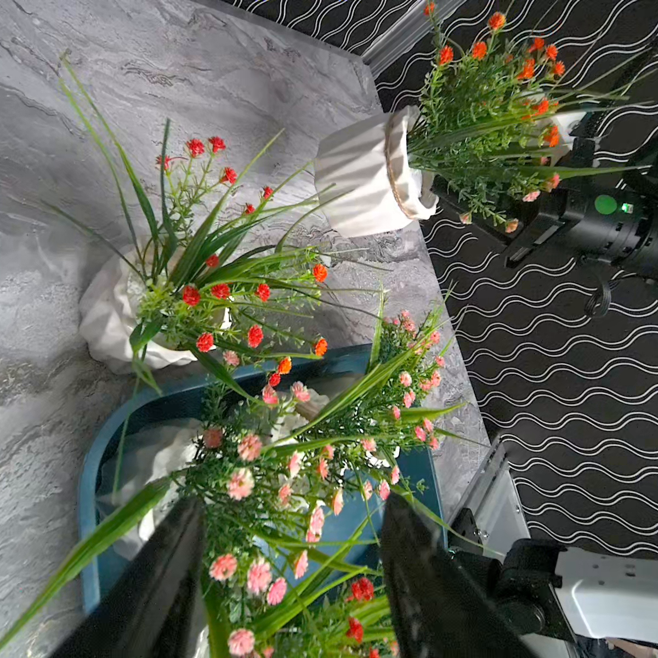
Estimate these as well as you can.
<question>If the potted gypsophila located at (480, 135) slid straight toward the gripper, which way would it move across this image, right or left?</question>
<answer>Left</answer>
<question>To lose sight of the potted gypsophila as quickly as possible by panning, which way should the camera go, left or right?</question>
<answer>Left</answer>
